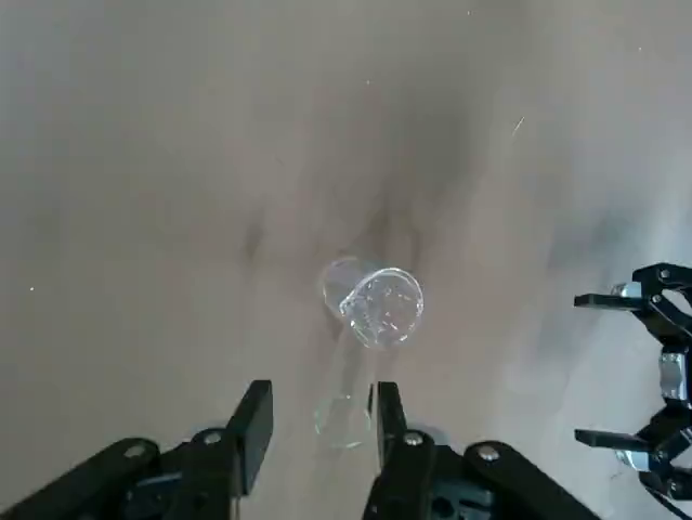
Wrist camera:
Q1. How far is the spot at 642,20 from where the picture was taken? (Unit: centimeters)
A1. That's 35.8 cm.

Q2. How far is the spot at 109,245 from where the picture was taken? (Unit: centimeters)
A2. That's 23.7 cm.

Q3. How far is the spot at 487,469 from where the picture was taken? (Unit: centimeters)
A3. That's 9.3 cm.

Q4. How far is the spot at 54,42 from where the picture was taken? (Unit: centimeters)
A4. That's 21.1 cm.

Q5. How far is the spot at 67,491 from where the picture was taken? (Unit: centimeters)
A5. That's 8.7 cm.

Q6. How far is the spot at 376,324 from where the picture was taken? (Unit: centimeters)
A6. That's 31.2 cm.

